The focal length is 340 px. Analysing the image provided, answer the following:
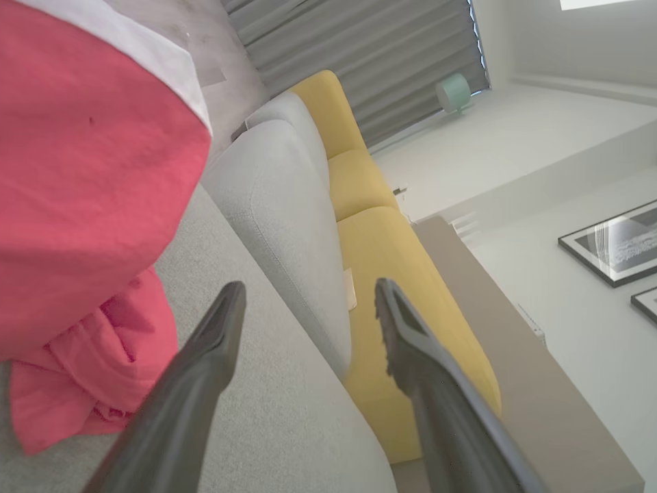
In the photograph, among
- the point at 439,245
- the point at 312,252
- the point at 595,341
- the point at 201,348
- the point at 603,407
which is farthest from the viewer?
the point at 439,245

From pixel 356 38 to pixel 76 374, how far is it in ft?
12.534

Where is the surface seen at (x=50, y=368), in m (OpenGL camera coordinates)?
(-0.130, -0.057, -0.143)

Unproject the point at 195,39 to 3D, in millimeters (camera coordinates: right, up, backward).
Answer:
(-758, 1183, -1883)

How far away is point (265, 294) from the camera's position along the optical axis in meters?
0.447

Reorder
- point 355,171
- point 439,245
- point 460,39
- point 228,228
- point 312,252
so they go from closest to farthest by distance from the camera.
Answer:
1. point 228,228
2. point 312,252
3. point 439,245
4. point 355,171
5. point 460,39

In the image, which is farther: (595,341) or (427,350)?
(595,341)

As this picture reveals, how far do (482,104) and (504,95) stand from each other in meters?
0.199

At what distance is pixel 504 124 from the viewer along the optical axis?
2.690 m

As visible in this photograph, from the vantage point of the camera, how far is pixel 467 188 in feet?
7.015

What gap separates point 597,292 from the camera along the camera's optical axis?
1.472 metres

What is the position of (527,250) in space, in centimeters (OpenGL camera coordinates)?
(106.7, -2.5, -184.0)

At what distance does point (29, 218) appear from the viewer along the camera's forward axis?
0.365ft

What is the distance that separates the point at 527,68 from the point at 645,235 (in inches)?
94.00

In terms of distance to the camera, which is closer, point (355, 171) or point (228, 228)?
point (228, 228)

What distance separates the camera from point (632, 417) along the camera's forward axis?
3.477 feet

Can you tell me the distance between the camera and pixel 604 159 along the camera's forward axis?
1.962m

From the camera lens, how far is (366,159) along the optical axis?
252.8cm

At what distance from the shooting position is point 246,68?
2948 mm

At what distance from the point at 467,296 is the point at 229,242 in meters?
1.263

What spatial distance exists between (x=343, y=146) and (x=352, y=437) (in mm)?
2622

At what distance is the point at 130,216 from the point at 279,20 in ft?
12.278

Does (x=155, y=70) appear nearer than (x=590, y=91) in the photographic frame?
Yes
